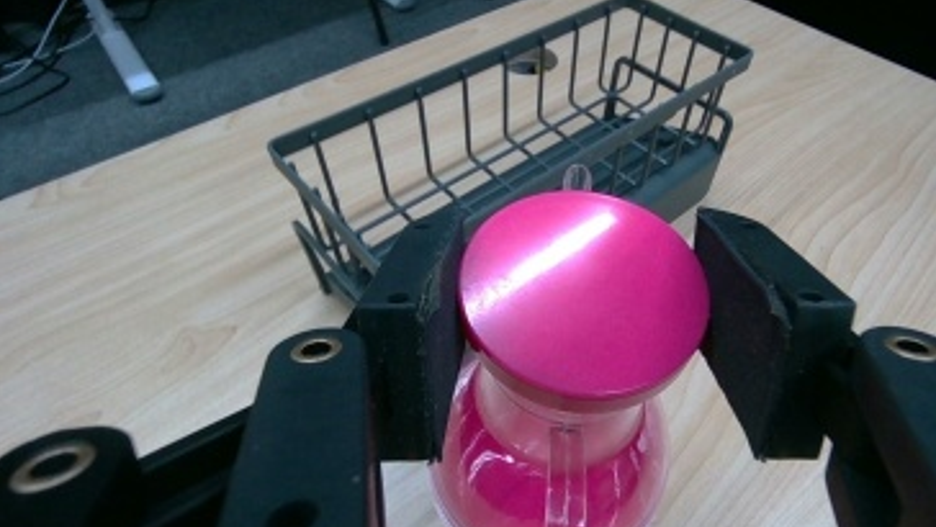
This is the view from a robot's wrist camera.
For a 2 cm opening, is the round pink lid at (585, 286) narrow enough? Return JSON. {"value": false}
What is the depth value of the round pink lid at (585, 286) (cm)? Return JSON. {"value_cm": 8.6}
